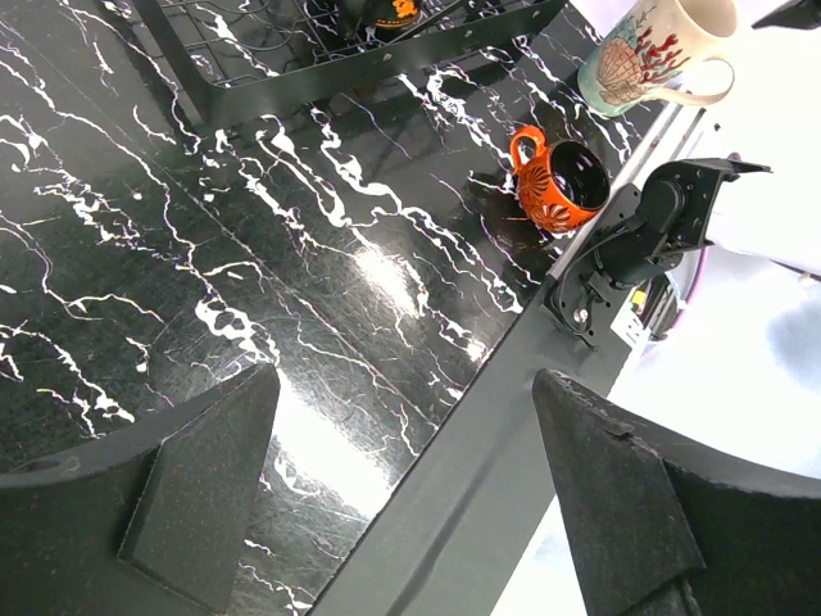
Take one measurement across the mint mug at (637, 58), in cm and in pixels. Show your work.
Physical size ~ 13.2 cm
Endpoints: (588, 58), (722, 58)
Size in the image = 722 - 588 = 134 px
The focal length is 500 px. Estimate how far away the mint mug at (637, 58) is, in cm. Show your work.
Distance = focal length * physical size / size in the image = 500 * 13.2 / 134 = 49.3 cm
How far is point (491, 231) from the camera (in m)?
0.48
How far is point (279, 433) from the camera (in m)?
0.36
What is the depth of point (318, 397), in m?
0.38
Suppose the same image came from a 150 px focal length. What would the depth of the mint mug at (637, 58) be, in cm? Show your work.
Distance = focal length * physical size / size in the image = 150 * 13.2 / 134 = 14.8 cm
